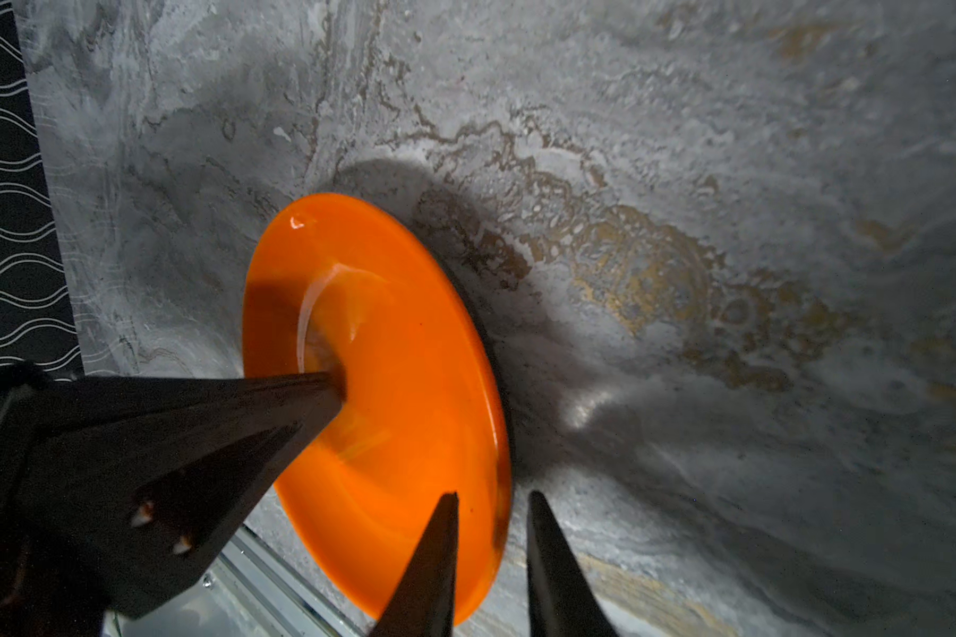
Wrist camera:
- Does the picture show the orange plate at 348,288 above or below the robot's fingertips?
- above
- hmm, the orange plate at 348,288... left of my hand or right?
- left
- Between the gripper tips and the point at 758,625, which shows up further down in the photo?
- the point at 758,625
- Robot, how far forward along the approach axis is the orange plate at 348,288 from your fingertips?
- 7.1 cm
